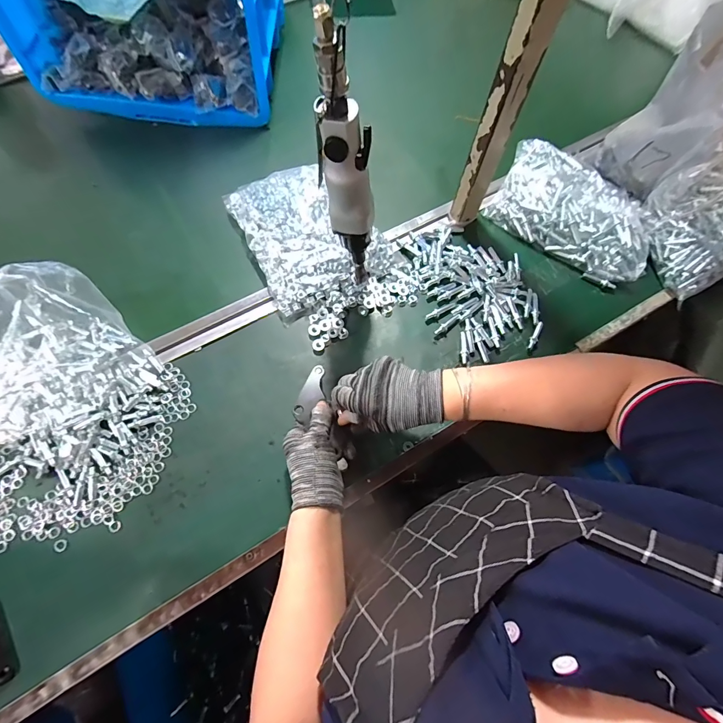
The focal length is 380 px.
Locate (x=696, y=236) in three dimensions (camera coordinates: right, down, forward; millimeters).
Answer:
(499, -185, 552)

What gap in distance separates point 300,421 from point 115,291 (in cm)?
33.9

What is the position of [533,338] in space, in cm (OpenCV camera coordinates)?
(24.9, -3.3, 53.8)

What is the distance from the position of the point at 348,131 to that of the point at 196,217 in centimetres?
36.6

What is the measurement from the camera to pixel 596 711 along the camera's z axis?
0.544 feet

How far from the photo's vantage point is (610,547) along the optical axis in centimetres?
22.8

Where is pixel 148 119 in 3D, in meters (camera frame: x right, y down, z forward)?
(-0.377, -0.428, 0.698)

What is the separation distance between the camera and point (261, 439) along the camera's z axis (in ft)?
1.586

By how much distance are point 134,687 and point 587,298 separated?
1.076 metres

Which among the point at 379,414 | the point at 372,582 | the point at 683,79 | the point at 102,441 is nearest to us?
the point at 372,582

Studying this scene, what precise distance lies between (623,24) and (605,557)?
1131 mm

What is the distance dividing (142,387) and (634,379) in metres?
0.559

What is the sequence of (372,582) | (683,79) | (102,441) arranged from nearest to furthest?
(372,582) → (102,441) → (683,79)

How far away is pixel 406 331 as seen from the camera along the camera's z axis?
21.72 inches

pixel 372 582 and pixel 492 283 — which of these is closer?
pixel 372 582

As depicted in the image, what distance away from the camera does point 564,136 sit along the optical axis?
39.79 inches

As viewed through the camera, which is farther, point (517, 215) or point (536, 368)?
point (517, 215)

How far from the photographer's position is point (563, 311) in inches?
22.52

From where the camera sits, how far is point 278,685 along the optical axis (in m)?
0.309

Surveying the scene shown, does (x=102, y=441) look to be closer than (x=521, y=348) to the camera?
Yes

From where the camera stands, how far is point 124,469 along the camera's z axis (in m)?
0.461

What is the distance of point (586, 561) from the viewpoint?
0.221m

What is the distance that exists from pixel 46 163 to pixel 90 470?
545mm
